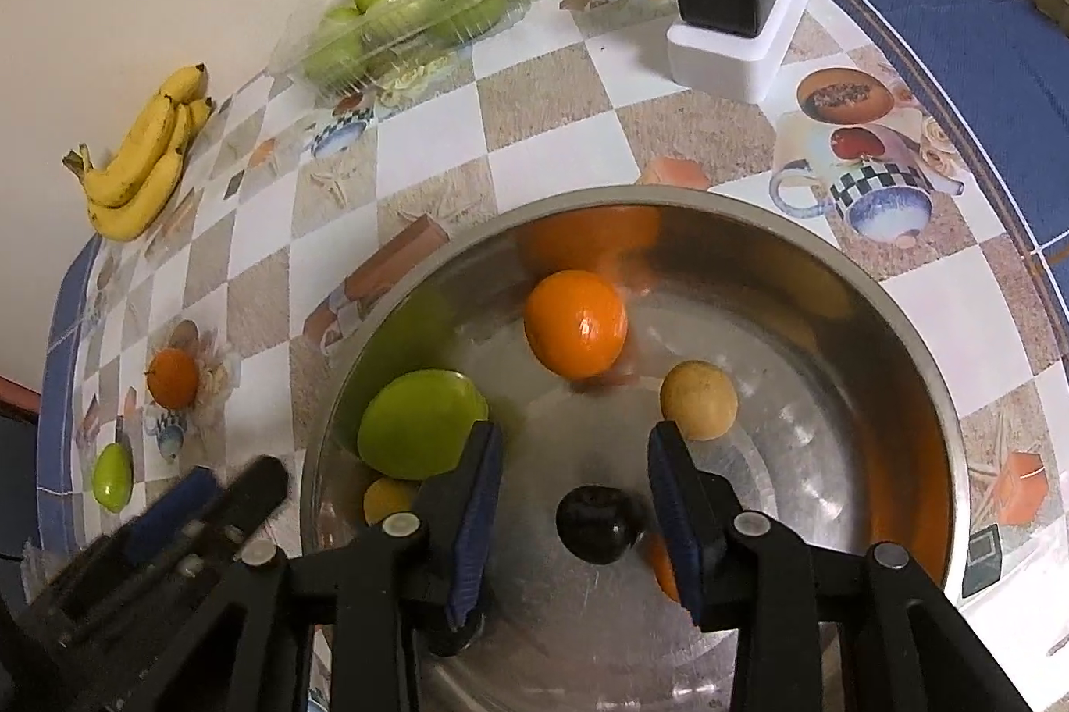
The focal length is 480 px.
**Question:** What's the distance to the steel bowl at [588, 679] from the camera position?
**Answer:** 0.138 m

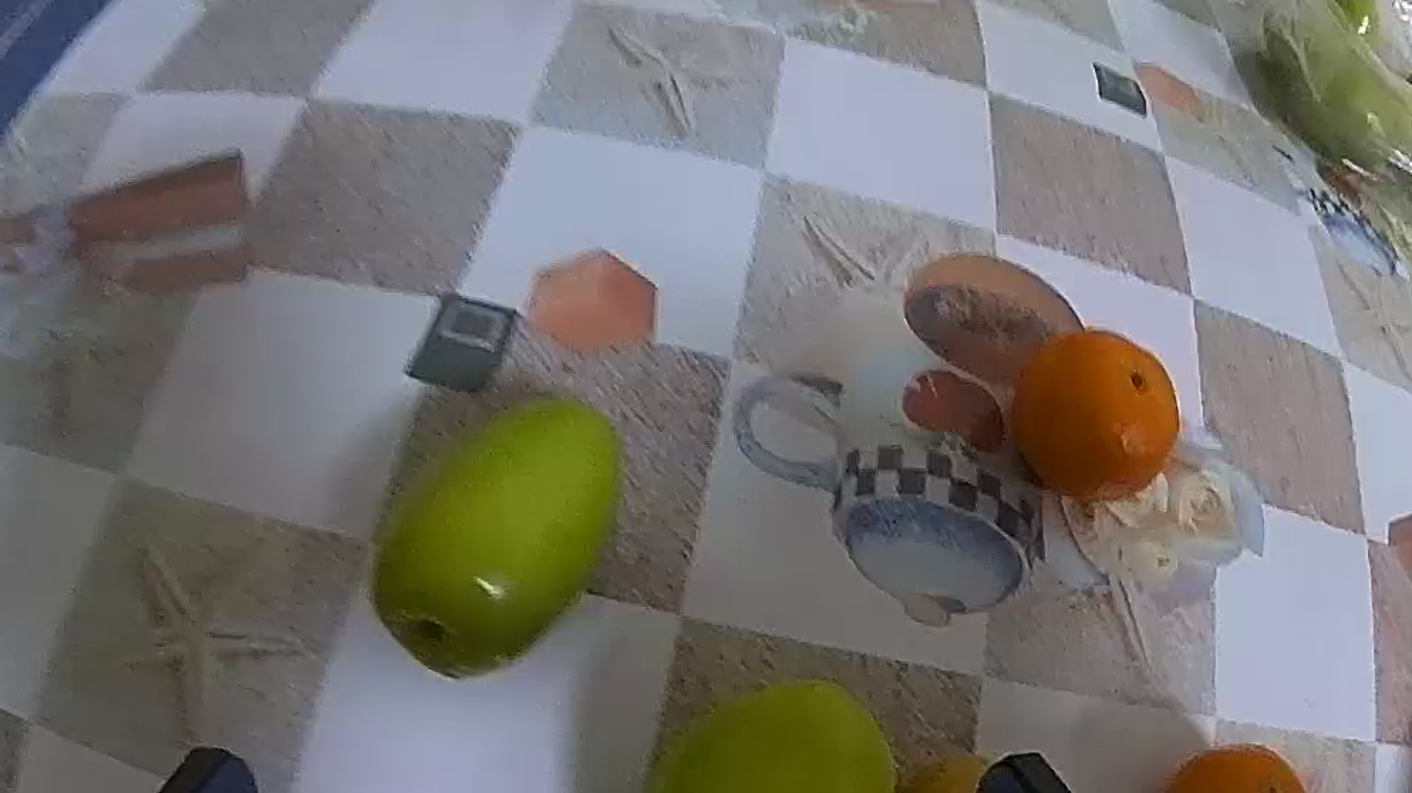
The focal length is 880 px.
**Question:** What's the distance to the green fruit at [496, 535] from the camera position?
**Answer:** 0.146 m

